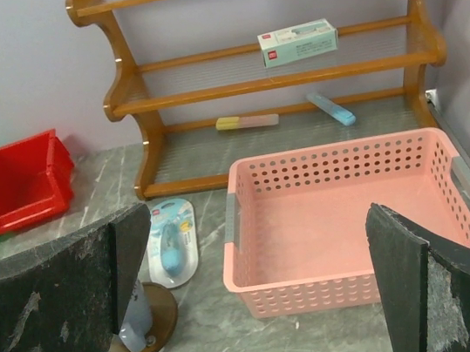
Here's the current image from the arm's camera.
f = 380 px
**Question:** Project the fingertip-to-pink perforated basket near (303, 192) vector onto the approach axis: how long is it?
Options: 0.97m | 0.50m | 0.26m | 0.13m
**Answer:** 0.26m

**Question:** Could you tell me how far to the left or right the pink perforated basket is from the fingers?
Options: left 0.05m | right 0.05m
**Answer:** right 0.05m

